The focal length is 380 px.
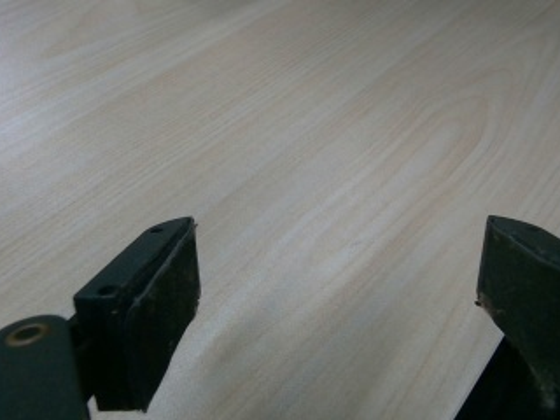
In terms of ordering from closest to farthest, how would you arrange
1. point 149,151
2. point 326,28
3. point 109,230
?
point 109,230, point 149,151, point 326,28

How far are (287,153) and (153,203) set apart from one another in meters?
0.058

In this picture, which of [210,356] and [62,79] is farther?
[62,79]

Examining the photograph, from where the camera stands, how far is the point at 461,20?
0.218 metres

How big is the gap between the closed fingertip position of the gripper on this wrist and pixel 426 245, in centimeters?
4.6

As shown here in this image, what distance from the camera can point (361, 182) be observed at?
155 mm

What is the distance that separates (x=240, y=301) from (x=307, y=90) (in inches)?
4.28

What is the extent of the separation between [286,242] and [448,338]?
0.065 m

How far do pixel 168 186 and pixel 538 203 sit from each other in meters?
0.151

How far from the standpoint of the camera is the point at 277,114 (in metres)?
0.176

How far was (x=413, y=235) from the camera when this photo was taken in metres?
0.142

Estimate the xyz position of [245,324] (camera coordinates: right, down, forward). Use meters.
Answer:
(-0.011, 0.037, 0.125)

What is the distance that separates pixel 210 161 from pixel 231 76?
0.055m

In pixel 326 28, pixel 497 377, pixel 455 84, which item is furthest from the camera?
pixel 326 28

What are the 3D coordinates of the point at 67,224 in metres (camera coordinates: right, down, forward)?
(-0.079, 0.006, 0.147)

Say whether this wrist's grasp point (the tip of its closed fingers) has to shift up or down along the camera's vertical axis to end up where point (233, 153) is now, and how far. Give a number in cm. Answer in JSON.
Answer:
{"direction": "up", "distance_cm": 3.1}

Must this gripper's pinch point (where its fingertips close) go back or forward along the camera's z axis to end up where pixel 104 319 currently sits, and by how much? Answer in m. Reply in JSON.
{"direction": "back", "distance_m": 0.045}

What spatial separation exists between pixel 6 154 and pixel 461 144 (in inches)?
7.72

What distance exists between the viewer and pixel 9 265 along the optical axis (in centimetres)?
13.8

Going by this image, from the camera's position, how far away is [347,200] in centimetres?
15.1

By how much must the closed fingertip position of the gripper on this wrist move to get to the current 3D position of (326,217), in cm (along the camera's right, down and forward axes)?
(-0.1, -0.3, 3.5)

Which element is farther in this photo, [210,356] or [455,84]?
[455,84]

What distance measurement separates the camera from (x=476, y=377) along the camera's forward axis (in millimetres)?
115

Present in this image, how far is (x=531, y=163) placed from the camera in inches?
6.27

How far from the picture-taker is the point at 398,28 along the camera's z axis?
21.3cm

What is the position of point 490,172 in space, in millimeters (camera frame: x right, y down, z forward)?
(91, -16, 157)

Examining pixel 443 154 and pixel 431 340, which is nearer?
pixel 431 340
